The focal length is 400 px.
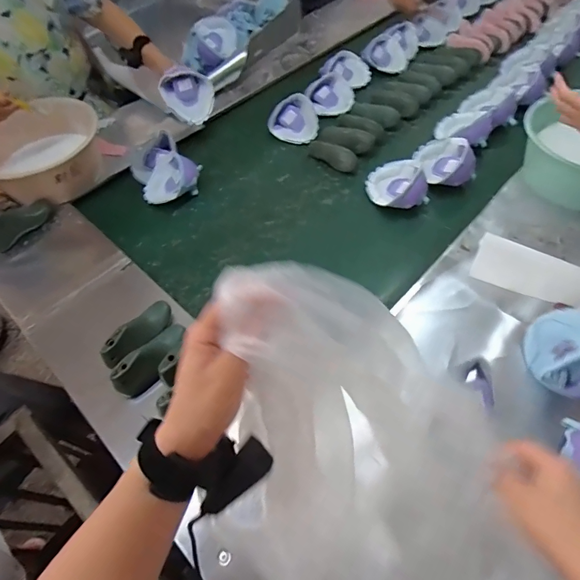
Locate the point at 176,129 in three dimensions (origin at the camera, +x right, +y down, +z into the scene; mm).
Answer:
(-306, -431, 1067)

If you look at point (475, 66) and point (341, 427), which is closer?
point (341, 427)

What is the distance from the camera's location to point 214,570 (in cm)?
53.7

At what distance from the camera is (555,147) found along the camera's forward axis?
35.09 inches

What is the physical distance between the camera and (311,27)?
56.55 inches

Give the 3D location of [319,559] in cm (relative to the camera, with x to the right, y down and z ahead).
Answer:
(2.4, 21.8, 32.2)

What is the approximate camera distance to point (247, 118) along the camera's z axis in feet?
3.912

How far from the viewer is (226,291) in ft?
0.933

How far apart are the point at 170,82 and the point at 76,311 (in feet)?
2.011

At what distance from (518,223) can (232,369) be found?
813 mm

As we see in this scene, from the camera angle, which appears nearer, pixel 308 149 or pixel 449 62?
pixel 308 149

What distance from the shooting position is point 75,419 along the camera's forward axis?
100.6 cm

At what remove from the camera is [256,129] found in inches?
45.92

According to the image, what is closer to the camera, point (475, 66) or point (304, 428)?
point (304, 428)

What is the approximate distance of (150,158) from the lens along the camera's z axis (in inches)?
39.38

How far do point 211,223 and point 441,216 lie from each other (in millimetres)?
534

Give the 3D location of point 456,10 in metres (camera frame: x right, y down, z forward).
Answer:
(0.606, -1.018, 1.445)

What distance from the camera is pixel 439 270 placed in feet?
2.667

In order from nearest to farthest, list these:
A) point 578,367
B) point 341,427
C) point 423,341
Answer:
1. point 341,427
2. point 578,367
3. point 423,341

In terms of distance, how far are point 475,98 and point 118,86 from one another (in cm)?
107.3

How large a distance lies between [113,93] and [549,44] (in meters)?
1.420

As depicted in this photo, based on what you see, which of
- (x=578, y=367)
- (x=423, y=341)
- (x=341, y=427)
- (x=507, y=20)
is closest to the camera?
(x=341, y=427)

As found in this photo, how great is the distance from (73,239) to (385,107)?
2.937 feet
